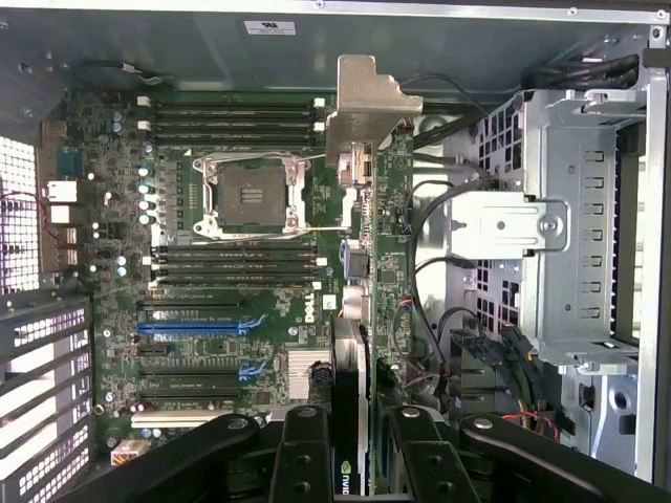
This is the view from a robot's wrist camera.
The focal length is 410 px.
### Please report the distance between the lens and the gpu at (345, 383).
It's 5.3 inches away.

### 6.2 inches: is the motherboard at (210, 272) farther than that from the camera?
yes

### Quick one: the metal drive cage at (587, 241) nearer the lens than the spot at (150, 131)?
yes

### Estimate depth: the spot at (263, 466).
It's roughly 3.7 inches from the lens.

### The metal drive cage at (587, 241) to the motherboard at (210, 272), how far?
Just about 11.9 inches.

